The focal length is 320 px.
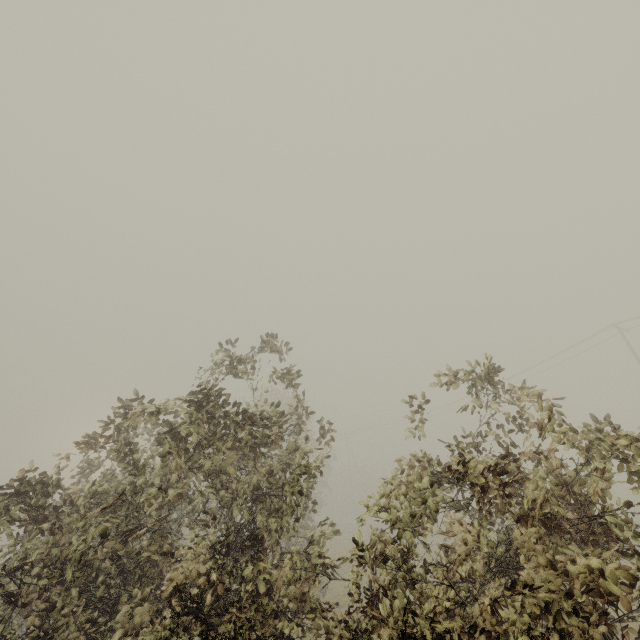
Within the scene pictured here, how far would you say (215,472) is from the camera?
16.3 feet

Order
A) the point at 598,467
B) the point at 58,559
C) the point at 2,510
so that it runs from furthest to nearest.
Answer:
the point at 2,510, the point at 58,559, the point at 598,467

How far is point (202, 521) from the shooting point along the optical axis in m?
4.53

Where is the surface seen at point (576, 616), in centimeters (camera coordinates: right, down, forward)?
(188, 217, 234)

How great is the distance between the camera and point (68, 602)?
434 cm

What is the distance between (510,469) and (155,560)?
4648 mm

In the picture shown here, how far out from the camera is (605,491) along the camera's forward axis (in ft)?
10.9

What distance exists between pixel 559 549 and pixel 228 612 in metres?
3.37

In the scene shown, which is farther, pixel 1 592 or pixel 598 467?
pixel 1 592

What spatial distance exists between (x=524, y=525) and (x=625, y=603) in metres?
0.98

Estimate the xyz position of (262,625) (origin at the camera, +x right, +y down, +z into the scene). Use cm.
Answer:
(-71, 376, 394)

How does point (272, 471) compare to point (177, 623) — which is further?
point (272, 471)

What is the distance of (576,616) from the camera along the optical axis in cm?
234

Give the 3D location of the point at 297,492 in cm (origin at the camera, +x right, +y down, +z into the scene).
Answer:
(-27, 208, 387)

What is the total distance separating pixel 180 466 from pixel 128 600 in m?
2.95

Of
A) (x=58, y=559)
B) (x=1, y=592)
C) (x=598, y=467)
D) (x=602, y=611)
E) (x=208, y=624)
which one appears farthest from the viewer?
(x=58, y=559)

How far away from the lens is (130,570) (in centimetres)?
545

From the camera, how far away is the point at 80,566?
4.23 metres

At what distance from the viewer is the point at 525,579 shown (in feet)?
7.63

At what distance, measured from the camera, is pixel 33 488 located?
5.16 meters

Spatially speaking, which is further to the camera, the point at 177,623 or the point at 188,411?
the point at 188,411

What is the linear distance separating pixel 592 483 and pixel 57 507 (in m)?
7.54

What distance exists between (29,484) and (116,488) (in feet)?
4.07
